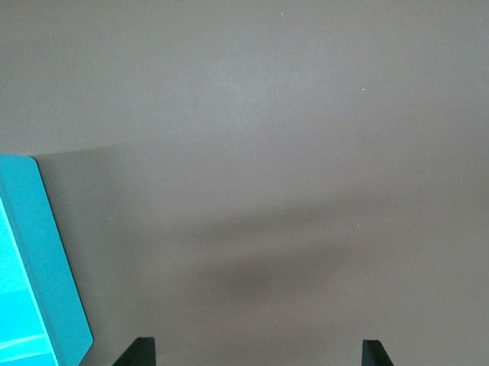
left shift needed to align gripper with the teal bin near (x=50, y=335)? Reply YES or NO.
YES.
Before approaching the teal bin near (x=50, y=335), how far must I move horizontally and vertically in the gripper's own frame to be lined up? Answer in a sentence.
The in-plane displacement from the gripper axis to the teal bin near (x=50, y=335) amounts to 0.286 meters left and 0.118 meters down.
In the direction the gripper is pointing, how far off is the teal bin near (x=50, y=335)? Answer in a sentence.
To be level with the teal bin near (x=50, y=335), the gripper must still advance 0.267 meters.
